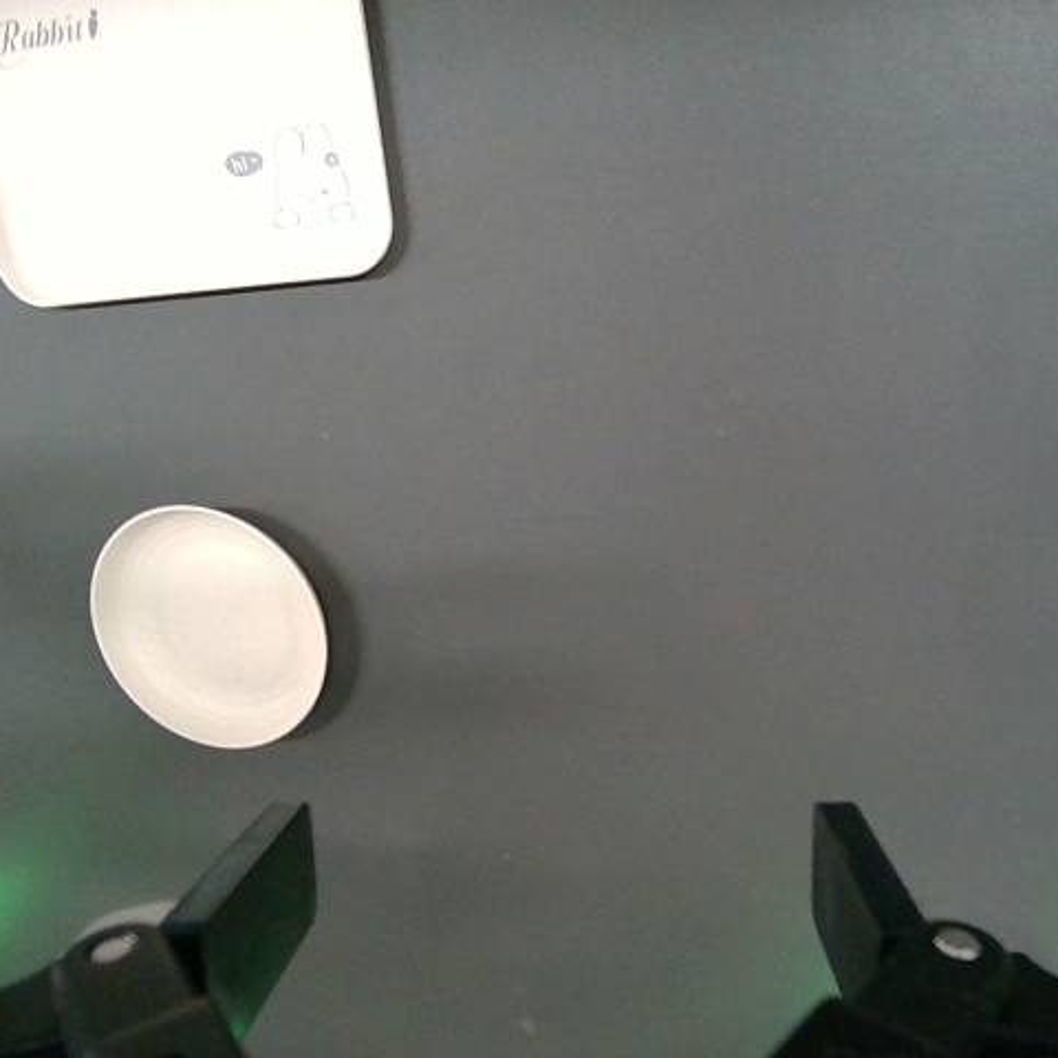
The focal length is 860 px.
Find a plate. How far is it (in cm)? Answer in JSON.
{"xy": [208, 618], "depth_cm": 66.5}
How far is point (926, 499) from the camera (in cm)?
55.2
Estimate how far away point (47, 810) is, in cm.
75.6
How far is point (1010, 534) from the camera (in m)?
0.549
